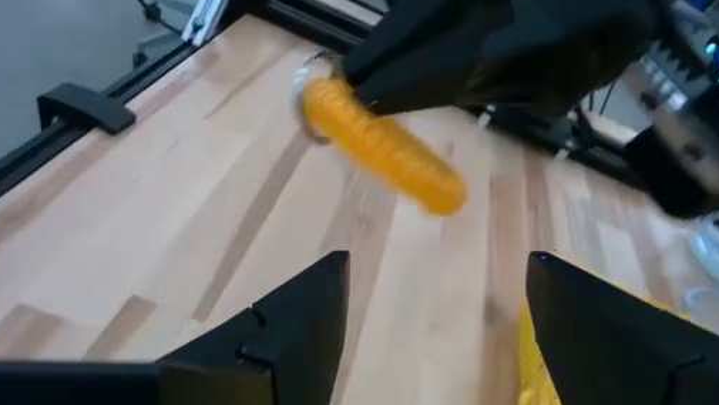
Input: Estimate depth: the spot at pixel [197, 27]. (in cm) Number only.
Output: 47.1
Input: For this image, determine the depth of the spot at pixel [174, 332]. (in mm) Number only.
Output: 265
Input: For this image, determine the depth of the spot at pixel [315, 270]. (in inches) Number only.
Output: 3.7
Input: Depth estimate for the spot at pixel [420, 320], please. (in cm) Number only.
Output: 32.4
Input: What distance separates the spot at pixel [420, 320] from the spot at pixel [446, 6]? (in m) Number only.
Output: 0.240
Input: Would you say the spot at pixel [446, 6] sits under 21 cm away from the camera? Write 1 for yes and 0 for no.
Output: 1
